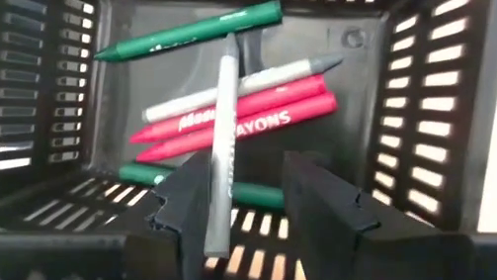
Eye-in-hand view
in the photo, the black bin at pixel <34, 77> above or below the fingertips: above
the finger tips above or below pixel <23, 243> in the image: above
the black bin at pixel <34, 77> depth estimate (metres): 0.128
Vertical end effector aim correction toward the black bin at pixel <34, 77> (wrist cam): up
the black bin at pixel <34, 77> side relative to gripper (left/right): left
